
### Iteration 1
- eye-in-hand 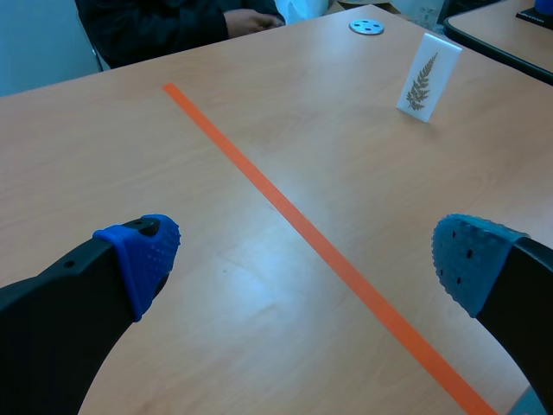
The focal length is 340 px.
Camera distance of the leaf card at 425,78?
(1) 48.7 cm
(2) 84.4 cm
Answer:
(1)

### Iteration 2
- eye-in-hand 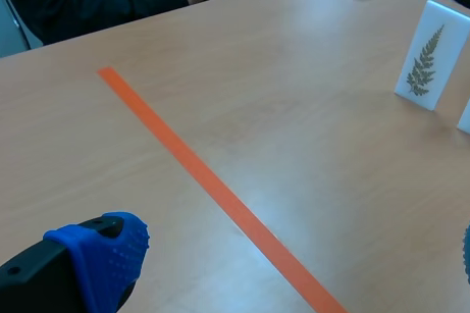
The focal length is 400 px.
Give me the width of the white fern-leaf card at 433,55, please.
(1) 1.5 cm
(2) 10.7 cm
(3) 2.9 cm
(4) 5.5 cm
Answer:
(4)
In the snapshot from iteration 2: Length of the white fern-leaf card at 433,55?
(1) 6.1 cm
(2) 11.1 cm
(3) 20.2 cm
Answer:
(2)
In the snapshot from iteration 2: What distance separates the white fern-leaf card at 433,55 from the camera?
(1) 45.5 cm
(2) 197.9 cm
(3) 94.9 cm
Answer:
(1)
